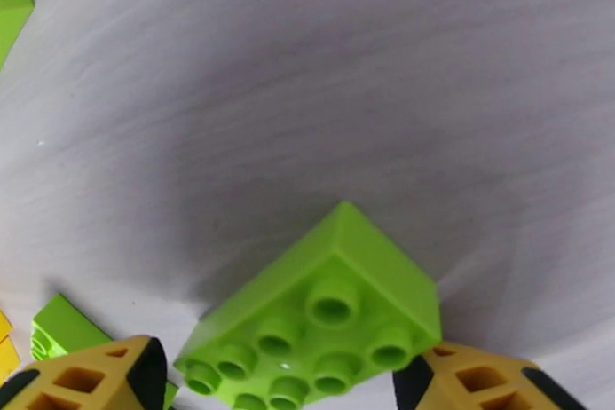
With depth held fixed, what translation aligns the gripper with the light green lego located at (316, 325)?
=> Right by 0.3 cm, up by 3.3 cm
what is distance of the light green lego located at (316, 325) to the camera
=> 6.2 cm
